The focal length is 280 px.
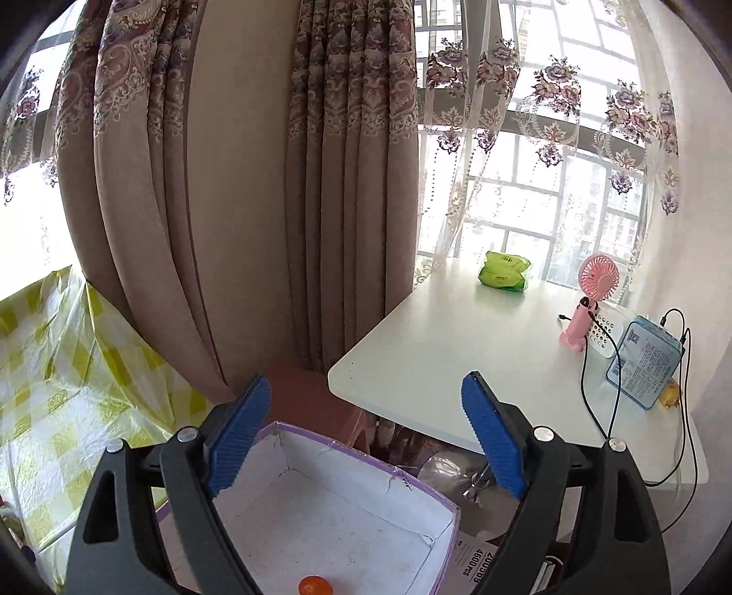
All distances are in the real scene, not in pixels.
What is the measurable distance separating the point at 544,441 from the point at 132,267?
489 mm

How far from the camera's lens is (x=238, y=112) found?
0.500m

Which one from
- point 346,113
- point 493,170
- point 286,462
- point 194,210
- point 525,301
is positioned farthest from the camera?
point 493,170

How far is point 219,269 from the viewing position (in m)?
0.602

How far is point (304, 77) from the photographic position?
1.808ft

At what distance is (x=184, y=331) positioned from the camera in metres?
0.443

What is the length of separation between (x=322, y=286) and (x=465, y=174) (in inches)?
19.66

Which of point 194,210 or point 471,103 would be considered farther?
point 471,103

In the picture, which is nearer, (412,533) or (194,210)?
(412,533)

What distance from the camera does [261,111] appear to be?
55.3cm

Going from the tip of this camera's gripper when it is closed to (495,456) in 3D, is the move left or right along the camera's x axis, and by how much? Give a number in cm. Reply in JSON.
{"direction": "right", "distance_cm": 4.0}

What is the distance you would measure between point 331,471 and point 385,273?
18.80 inches

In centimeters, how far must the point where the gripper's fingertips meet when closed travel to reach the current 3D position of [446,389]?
27.1

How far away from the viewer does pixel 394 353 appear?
0.436 meters

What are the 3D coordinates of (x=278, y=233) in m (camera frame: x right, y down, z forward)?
(-0.251, -0.196, 0.747)

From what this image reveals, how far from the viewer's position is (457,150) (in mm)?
650

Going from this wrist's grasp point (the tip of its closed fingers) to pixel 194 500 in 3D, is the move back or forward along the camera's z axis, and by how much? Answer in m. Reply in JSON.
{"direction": "back", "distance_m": 0.086}

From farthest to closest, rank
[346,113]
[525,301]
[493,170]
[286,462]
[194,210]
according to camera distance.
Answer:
1. [493,170]
2. [525,301]
3. [346,113]
4. [194,210]
5. [286,462]

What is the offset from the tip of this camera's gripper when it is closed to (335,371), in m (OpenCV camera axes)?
(-0.048, 0.059, 0.261)

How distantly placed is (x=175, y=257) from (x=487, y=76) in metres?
0.862

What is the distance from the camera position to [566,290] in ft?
2.398

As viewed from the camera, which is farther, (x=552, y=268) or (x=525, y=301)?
(x=552, y=268)

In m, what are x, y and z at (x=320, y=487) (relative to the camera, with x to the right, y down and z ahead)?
(-0.069, 0.263, 0.337)

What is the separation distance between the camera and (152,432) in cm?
25.9

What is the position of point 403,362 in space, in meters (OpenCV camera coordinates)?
(0.053, 0.088, 0.414)

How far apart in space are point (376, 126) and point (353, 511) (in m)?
0.700

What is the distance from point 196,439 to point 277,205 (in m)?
0.744
